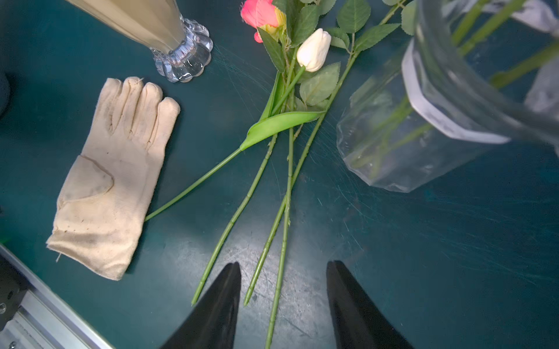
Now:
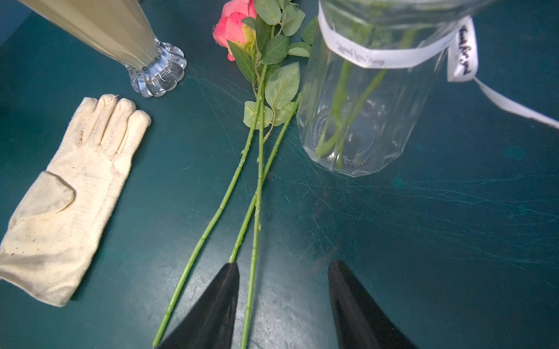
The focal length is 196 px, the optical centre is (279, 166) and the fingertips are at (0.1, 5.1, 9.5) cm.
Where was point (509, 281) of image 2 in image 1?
[518, 293]
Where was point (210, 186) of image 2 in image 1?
[244, 183]
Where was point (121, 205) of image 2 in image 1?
[159, 193]
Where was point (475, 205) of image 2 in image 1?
[500, 223]
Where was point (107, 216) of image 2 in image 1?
[147, 203]
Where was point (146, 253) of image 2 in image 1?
[187, 239]
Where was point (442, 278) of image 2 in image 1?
[457, 284]
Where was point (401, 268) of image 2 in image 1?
[421, 273]
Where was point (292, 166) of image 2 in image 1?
[325, 169]
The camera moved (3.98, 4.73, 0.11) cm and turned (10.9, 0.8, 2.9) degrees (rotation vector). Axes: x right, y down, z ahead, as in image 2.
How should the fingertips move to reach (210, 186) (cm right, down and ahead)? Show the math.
Same point in image 1: (244, 183)
Lens distortion: small
With the camera's turn undone = (244, 183) rotated by (-10.9, -0.8, -2.9) degrees = (242, 224)
Disparity in y = 224 - 186 = 38 px
Pixels from centre = 224 - 166 = 58 px
Depth = (focal length · move down - pixels from centre · move ahead) / disparity = (196 · 4.73 - 58 · 0.11) / 38 = (927.08 - 6.38) / 38 = 920.7 / 38 = 24.2 cm
Right of the camera = (x - centre x) · depth / focal length = (210 - 279) · 24.2 / 196 = -8.5 cm
Down from the camera = (y - centre y) · depth / focal length = (186 - 166) · 24.2 / 196 = 2.5 cm
Offset = (right, down, depth) - fingertips = (-8.5, 2.5, 24.2) - (0.1, 5.1, 9.5) = (-8.6, -2.6, 14.7) cm
Is that point where the fingertips would close? no
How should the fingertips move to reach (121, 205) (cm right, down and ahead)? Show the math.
Same point in image 1: (159, 193)
Lens distortion: small
With the camera's turn undone = (159, 193) rotated by (-10.9, -0.8, -2.9) degrees = (152, 240)
Disparity in y = 240 - 205 = 35 px
Pixels from centre = 240 - 166 = 74 px
Depth = (focal length · move down - pixels from centre · move ahead) / disparity = (196 · 4.73 - 74 · 0.11) / 35 = (927.08 - 8.14) / 35 = 918.94 / 35 = 26.3 cm
Right of the camera ≈ -21.3 cm
Down from the camera ≈ 4.9 cm
Offset = (right, down, depth) - fingertips = (-21.3, 4.9, 26.3) - (0.1, 5.1, 9.5) = (-21.4, -0.2, 16.8) cm
Is that point where the fingertips would close? no
